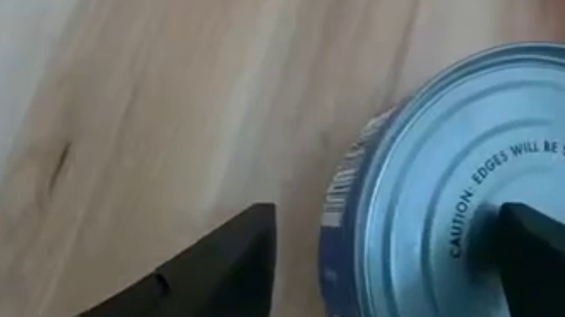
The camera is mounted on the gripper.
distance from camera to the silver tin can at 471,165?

approximately 10 centimeters

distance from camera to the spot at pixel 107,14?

approximately 12 centimeters

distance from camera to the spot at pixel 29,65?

approximately 12 centimeters

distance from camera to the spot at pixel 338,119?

approximately 13 centimeters

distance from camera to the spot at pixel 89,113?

approximately 12 centimeters

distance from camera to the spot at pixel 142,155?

approximately 12 centimeters

